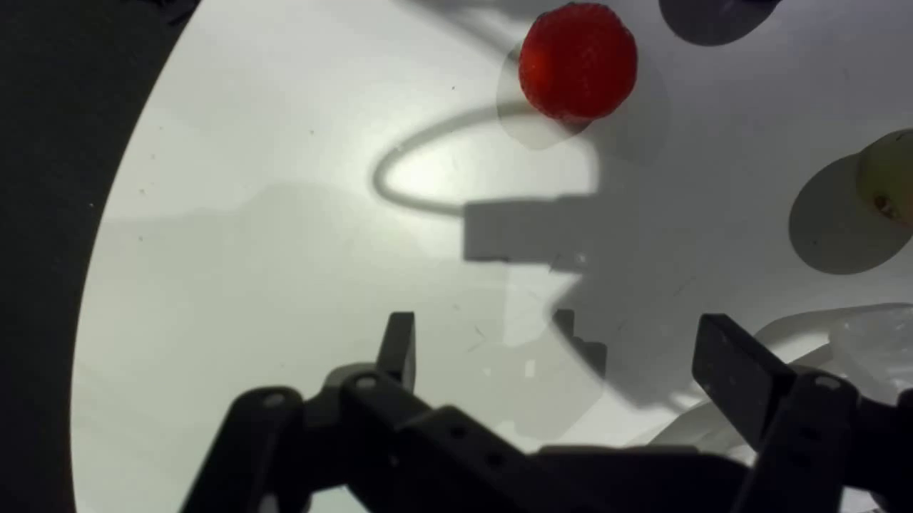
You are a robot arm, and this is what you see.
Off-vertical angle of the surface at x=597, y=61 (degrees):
74
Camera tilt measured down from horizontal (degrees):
73
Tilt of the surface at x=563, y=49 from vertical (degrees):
66
